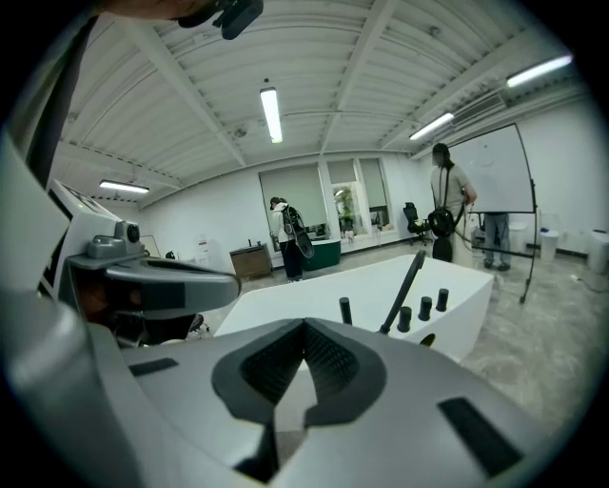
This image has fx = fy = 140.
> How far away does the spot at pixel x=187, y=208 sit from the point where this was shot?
It's 3053 mm away.
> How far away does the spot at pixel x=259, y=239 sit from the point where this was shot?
It's 3391 mm away.
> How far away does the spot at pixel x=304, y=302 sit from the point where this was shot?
It's 760 mm away.
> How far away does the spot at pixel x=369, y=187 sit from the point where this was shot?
It's 3663 mm away.
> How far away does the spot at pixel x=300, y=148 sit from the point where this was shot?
It's 3038 mm away.
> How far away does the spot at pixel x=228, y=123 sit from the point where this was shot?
It's 1710 mm away.
